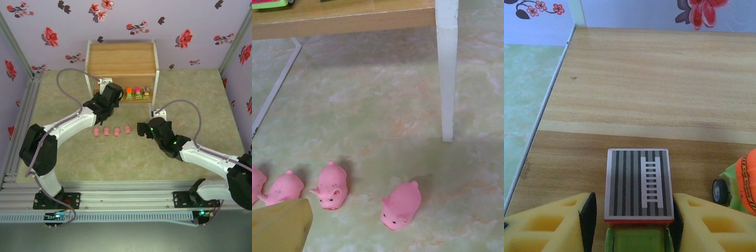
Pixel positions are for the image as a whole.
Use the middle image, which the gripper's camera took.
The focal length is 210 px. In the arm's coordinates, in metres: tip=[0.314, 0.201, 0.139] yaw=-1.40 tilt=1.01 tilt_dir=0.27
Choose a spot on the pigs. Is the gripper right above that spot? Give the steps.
Pigs: pixel (331, 185)
Going straight down, the gripper lands at: (434, 232)
Offset right in the picture ~ -0.101 m
Offset up in the picture ~ 0.046 m
Picture right, in the arm's axes = (cos(yaw), sin(yaw)) = (cos(-1.40), sin(-1.40)) = (0.170, -0.985)
Picture up, in the arm's axes = (-sin(yaw), cos(yaw)) = (0.985, 0.170)
Move = offset right * picture right + offset up * picture up = -0.101 * (0.170, -0.985) + 0.046 * (0.985, 0.170) = (0.028, 0.107) m
Target = tip + move = (0.314, 0.201) + (0.028, 0.107) = (0.342, 0.308) m
Distance to move = sqrt(0.028**2 + 0.107**2) = 0.111 m
Lined up (within 0.02 m)? 0.111 >= 0.02, so no
